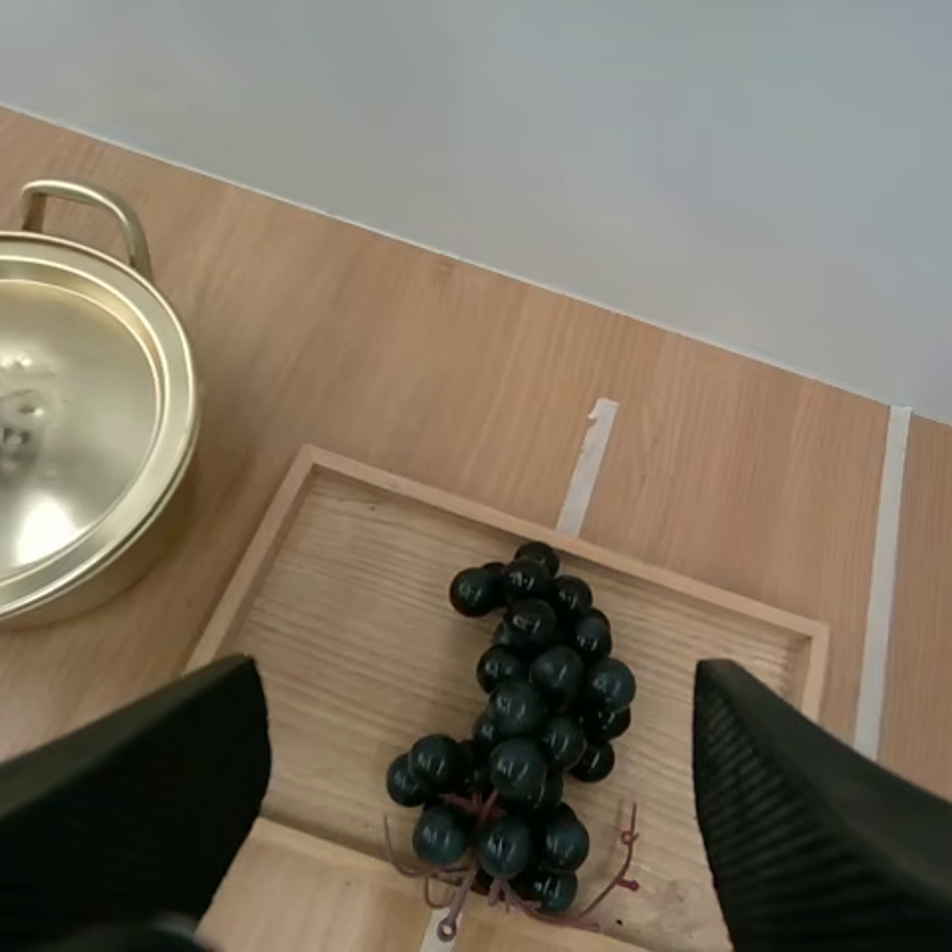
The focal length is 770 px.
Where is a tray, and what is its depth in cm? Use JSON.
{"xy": [334, 599], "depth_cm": 34.5}
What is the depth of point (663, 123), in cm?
32.8
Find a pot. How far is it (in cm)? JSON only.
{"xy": [60, 375], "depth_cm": 29.6}
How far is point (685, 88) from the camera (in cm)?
31.1
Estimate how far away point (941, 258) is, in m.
0.348
